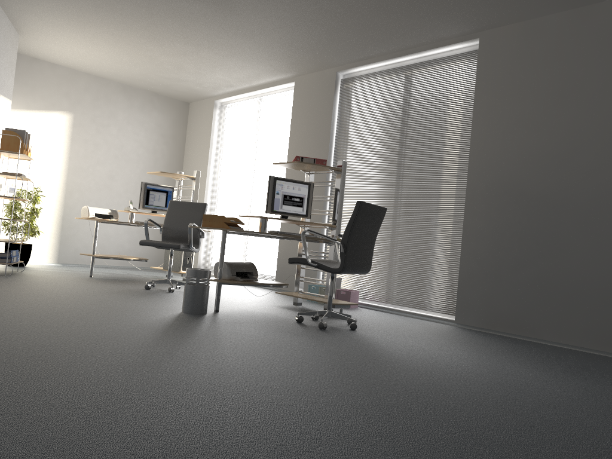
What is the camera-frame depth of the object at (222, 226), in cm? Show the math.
Edges: (201, 225), (239, 226)
Real size parallel to the image plane: about 34.6 cm
Size in the image = sqrt((239 - 201)^2 + (226 - 225)^2) = 38 px
Focal length: about 530 px
Distance = focal length * real size / size in the image = 530 * 34.6 / 38 = 482.6 cm
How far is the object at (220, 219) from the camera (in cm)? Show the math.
Edges: (202, 222), (243, 222)
Real size parallel to the image plane: about 37.7 cm
Size in the image = 243 - 202 = 41 px
Distance = focal length * real size / size in the image = 530 * 37.7 / 41 = 487.3 cm
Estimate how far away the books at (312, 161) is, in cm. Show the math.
Edges: (294, 158), (326, 162)
Real size parallel to the image plane: about 34.2 cm
Size in the image = sqrt((326 - 294)^2 + (162 - 158)^2) = 32 px
Distance = focal length * real size / size in the image = 530 * 34.2 / 32 = 566.4 cm
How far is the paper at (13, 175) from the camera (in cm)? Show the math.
Edges: (0, 174), (28, 178)
Real size parallel to the image plane: about 33.6 cm
Size in the image = sqrt((28 - 0)^2 + (178 - 174)^2) = 28 px
Distance = focal length * real size / size in the image = 530 * 33.6 / 28 = 636.0 cm
